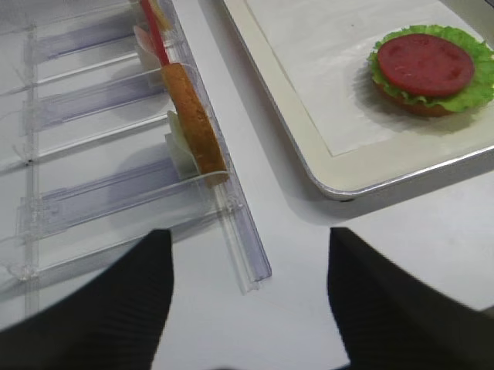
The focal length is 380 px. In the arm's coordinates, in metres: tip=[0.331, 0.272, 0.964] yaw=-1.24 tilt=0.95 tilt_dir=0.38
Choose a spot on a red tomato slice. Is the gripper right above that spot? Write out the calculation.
Red tomato slice: at (424, 65)
Going straight down, the gripper lands at: (265, 339)
Offset right in the image ≈ 0.151 m
Offset up in the image ≈ 0.220 m
Image right, in the arm's axes = (cos(yaw), sin(yaw)) = (cos(-1.24), sin(-1.24)) = (0.325, -0.946)
Image up, in the arm's axes = (-sin(yaw), cos(yaw)) = (0.946, 0.325)
Move = offset right × image right + offset up × image up = 0.151 × (0.325, -0.946) + 0.220 × (0.946, 0.325) = (0.257, -0.071) m
New position = tip + move = (0.331, 0.272) + (0.257, -0.071) = (0.588, 0.201) m
Length of the move = √(0.257² + (-0.071)²) = 0.267 m
Lined up (within 0.02 m)? 0.267 ≥ 0.02, so no
